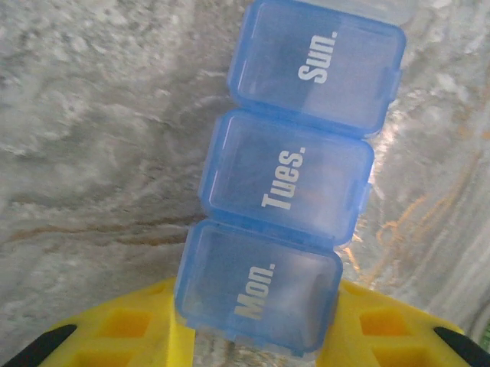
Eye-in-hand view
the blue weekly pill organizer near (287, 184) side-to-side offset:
Right: 0.3 inches
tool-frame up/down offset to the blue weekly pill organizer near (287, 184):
Up: 1.6 inches
